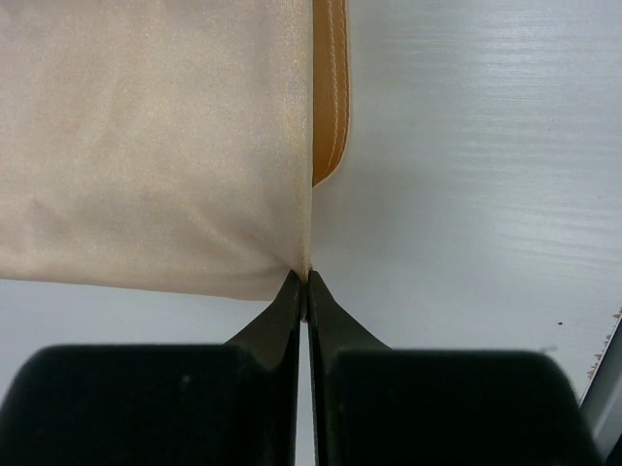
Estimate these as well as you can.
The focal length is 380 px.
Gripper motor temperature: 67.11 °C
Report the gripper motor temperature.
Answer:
67.11 °C
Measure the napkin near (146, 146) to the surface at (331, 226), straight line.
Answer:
Around 93 millimetres
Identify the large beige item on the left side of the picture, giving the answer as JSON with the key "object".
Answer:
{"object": "cloth"}
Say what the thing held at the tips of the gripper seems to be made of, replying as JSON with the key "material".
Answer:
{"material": "fabric"}
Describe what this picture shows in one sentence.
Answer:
A black two-fingered gripper pinches the corner of a beige cloth that partly covers an orange-brown item with a stitched edge, over a pale surface.
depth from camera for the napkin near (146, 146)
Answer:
Around 175 millimetres
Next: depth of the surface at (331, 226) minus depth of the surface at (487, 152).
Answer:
Around 29 millimetres
